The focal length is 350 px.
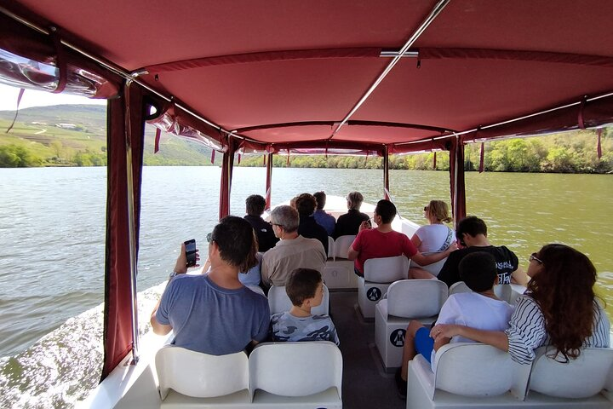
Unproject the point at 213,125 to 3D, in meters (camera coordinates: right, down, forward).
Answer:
(-1.03, -0.87, 3.82)

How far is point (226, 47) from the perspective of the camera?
1.56 meters

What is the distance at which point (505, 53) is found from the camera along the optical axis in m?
1.60

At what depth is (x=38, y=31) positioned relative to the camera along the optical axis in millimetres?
1181

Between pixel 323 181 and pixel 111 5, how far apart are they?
1107 inches

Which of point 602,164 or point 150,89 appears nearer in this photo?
point 150,89

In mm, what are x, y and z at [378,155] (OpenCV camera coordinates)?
(1299, -884, 6242)

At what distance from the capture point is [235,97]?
8.59ft

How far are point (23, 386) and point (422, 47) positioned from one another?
483cm

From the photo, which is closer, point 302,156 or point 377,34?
point 377,34

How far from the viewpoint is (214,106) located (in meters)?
2.89

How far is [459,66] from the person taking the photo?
1.87m

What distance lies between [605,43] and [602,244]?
14728 mm

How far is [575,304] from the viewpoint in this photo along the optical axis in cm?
137

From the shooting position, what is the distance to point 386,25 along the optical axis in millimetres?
1377

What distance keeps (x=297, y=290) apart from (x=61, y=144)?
809 inches

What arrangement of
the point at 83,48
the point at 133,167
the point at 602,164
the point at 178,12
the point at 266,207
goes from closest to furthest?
1. the point at 178,12
2. the point at 83,48
3. the point at 133,167
4. the point at 266,207
5. the point at 602,164

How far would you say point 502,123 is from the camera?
333cm

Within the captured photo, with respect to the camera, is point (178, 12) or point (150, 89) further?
point (150, 89)

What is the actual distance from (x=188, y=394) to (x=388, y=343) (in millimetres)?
1334

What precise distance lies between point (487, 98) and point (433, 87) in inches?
20.5

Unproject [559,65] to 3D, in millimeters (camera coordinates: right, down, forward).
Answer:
(1259, -692, 1719)

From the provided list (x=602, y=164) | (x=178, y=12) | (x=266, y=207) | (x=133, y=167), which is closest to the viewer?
(x=178, y=12)
